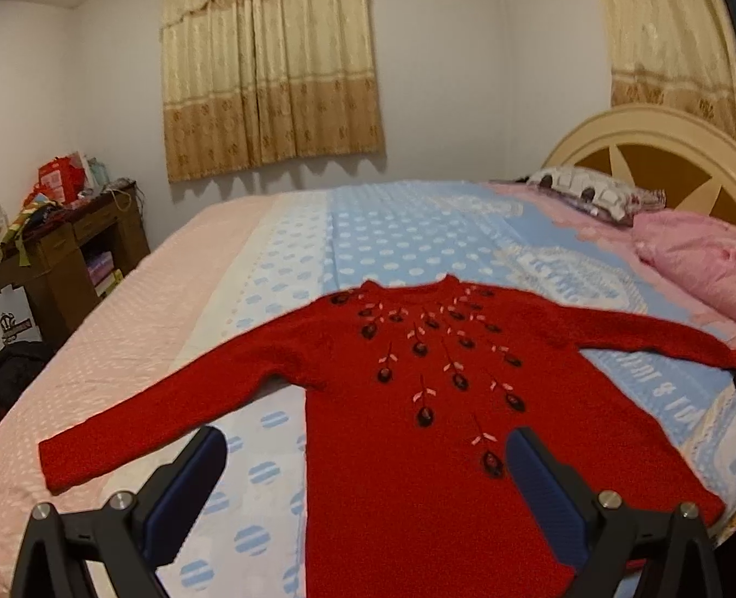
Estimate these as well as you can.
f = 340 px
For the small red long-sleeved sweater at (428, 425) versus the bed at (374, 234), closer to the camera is the small red long-sleeved sweater.
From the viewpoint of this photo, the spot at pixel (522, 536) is 0.179 m away.
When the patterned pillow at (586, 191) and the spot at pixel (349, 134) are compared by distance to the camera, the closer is the patterned pillow at (586, 191).
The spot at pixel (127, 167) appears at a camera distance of 1.853 m.
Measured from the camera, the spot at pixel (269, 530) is 0.210 m away.
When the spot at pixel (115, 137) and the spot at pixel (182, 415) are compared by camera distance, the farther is the spot at pixel (115, 137).
